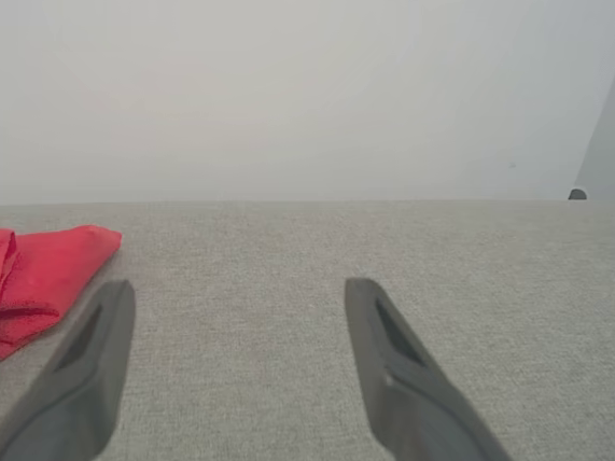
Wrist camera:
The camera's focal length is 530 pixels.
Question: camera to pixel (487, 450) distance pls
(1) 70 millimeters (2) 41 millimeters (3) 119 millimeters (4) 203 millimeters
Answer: 1

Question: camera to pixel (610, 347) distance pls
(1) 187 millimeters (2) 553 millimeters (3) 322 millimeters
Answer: 3

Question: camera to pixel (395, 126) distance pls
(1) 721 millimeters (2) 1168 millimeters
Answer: 1

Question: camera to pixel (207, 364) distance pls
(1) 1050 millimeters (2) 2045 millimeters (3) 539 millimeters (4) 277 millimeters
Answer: 4

